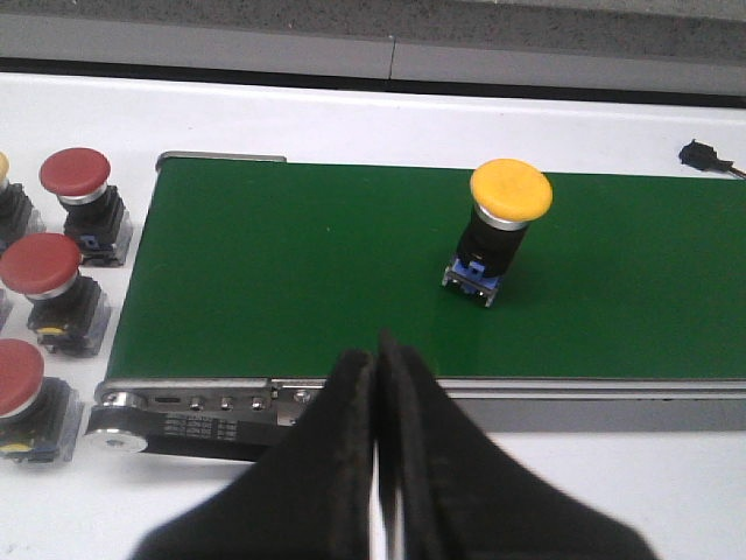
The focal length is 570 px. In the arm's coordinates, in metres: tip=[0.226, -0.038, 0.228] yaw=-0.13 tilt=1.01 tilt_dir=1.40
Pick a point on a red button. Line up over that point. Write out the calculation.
Red button: pixel (74, 172)
Spot straight below the gripper: below the picture
Gap right in the picture ≈ -0.163 m
Gap up in the picture ≈ 0.202 m
Picture right, in the arm's axes = (cos(yaw), sin(yaw)) = (cos(-0.13), sin(-0.13)) = (0.992, -0.130)
Picture up, in the arm's axes = (-sin(yaw), cos(yaw)) = (0.130, 0.992)
Move = gap right · picture right + gap up · picture up = -0.163 · (0.992, -0.130) + 0.202 · (0.130, 0.992) = (-0.135, 0.222) m
Target = tip + move = (0.226, -0.038) + (-0.135, 0.222) = (0.091, 0.184) m
Distance to move = √((-0.135)² + 0.222²) = 0.260 m
Lined up before moving (within 0.02 m)? 0.260 ≥ 0.02, so no
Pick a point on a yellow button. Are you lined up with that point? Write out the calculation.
Yellow button: pixel (511, 189)
Spot straight below the gripper: below the picture
Gap right in the picture ≈ 0.071 m
Gap up in the picture ≈ 0.142 m
Picture right, in the arm's axes = (cos(yaw), sin(yaw)) = (cos(-0.13), sin(-0.13)) = (0.992, -0.130)
Picture up, in the arm's axes = (-sin(yaw), cos(yaw)) = (0.130, 0.992)
Move = gap right · picture right + gap up · picture up = 0.071 · (0.992, -0.130) + 0.142 · (0.130, 0.992) = (0.089, 0.132) m
Target = tip + move = (0.226, -0.038) + (0.089, 0.132) = (0.315, 0.094) m
Distance to move = √(0.089² + 0.132²) = 0.159 m
Lined up (within 0.02 m)? 0.159 ≥ 0.02, so no
